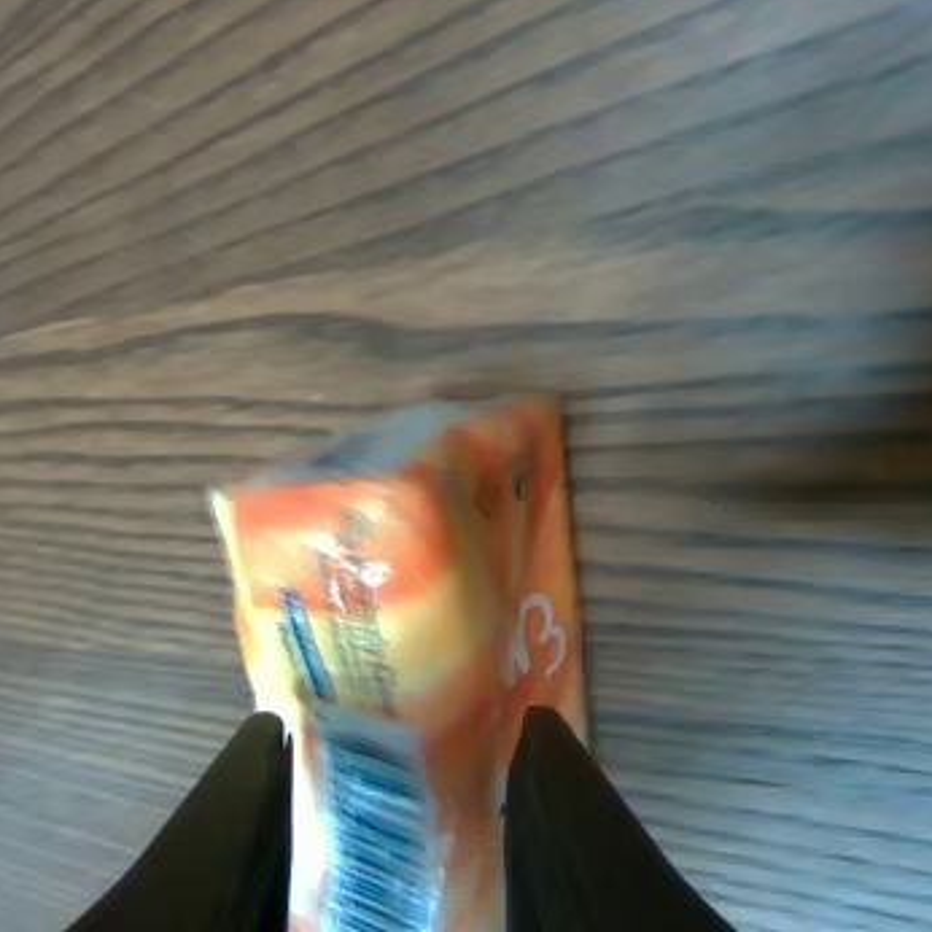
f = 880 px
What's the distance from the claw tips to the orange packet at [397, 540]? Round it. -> 1in
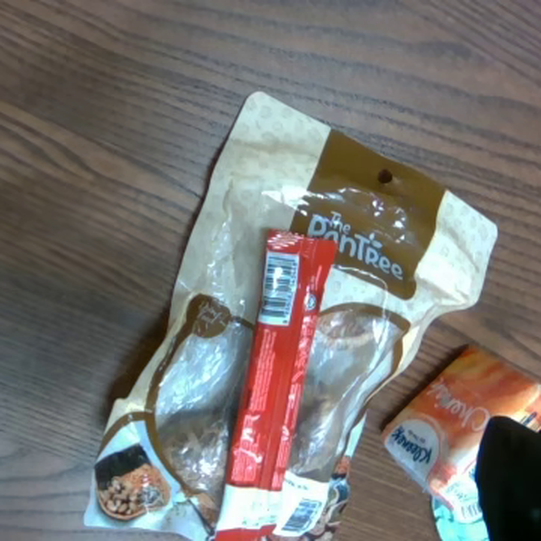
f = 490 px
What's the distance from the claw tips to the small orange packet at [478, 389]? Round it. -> 8in
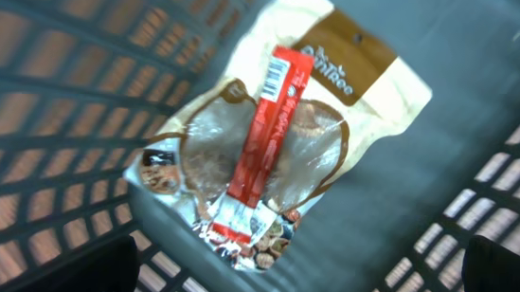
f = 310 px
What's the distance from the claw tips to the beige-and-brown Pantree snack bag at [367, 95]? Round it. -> 7in
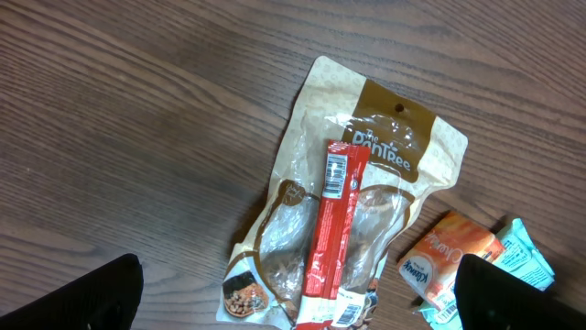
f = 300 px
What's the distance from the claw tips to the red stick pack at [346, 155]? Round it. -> 5in
